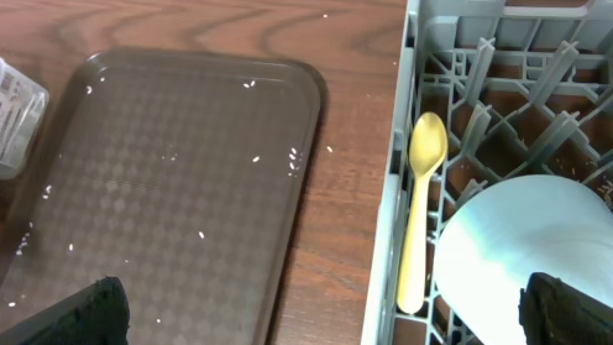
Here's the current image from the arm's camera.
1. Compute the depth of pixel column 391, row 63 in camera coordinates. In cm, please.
About 39.1 centimetres.
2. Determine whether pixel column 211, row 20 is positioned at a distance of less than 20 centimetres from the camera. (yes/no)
No.
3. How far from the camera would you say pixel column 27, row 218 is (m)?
Somewhere near 0.427 metres.
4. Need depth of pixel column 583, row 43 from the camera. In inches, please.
12.8 inches or so.
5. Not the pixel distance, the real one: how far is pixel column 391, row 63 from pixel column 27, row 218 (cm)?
40.9 centimetres
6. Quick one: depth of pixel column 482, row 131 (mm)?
Approximately 279 millimetres.
